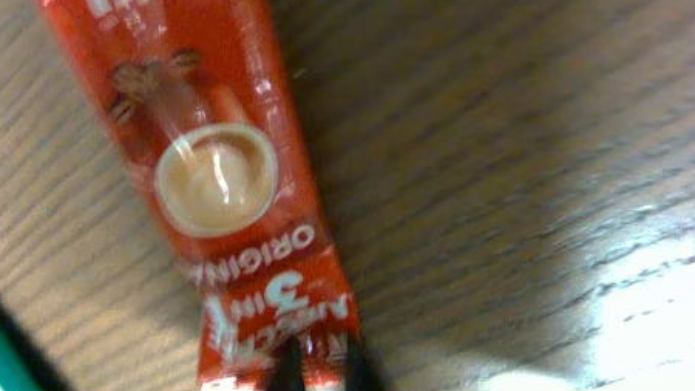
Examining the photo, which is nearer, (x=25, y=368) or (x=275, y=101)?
(x=275, y=101)

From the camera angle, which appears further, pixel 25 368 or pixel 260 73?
pixel 25 368

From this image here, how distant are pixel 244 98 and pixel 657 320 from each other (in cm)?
7.4

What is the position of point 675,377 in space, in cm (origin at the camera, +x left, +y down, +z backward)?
(-5.4, 3.0, -8.6)

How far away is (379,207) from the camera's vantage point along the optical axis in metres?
0.088

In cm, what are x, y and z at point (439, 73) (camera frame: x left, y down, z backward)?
(-1.4, -1.9, -7.9)

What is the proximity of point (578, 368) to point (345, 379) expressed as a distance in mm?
41

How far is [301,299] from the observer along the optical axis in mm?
84

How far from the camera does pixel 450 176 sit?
84 mm

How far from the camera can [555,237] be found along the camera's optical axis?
0.083m

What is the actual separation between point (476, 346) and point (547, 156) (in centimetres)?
3.6

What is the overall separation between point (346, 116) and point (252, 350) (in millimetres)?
43

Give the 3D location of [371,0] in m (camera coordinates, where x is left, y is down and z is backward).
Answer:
(-0.004, -0.030, -0.078)

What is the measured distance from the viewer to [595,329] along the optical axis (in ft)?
0.283

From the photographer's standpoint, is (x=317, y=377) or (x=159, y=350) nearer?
(x=317, y=377)

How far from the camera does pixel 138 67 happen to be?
73 millimetres

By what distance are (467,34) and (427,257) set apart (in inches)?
1.46

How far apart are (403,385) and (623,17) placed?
7.2 centimetres

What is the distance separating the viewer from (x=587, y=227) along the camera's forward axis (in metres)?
0.082

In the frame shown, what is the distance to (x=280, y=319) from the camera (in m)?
0.084

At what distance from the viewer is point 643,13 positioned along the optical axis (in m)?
0.072
